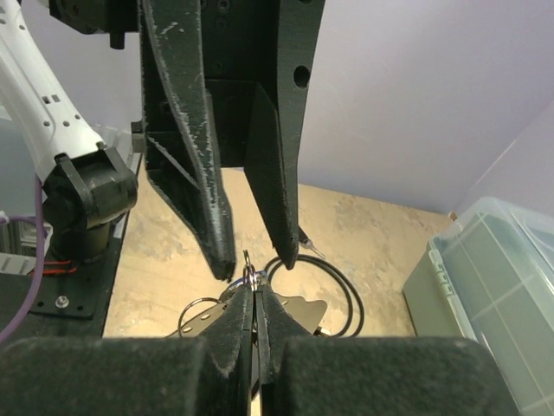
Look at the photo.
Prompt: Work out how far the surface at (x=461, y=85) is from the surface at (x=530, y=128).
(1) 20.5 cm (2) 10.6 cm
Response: 1

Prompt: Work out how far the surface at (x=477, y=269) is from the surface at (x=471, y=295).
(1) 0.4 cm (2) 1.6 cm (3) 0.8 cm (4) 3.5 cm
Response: 4

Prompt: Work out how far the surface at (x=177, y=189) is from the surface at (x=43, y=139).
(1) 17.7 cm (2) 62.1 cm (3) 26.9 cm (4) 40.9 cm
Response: 3

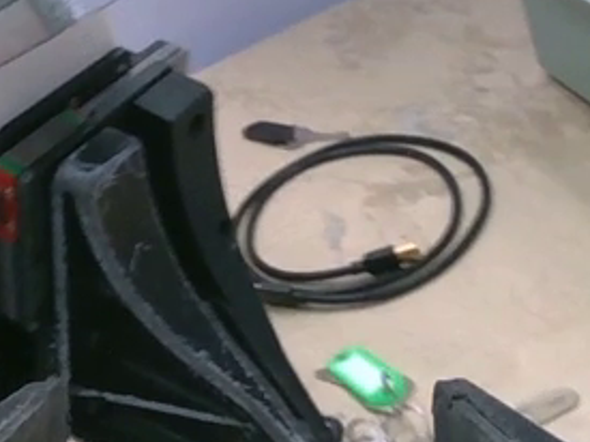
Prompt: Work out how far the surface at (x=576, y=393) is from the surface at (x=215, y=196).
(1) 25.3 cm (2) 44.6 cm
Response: 1

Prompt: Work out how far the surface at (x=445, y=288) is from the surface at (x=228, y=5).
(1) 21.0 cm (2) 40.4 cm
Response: 2

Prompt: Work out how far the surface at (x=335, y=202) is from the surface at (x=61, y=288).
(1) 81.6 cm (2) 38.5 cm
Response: 2

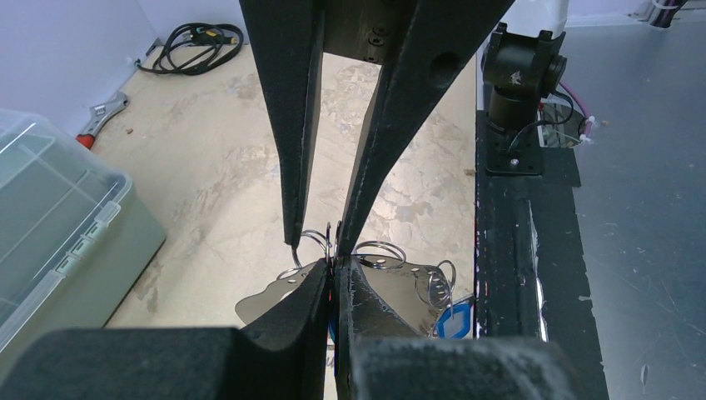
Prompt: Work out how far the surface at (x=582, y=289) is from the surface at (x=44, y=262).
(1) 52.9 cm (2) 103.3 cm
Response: 1

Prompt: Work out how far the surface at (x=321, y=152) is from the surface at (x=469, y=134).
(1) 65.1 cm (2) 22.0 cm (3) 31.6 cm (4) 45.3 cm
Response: 2

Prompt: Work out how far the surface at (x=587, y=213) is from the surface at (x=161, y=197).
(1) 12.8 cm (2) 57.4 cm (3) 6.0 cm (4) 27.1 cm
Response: 2

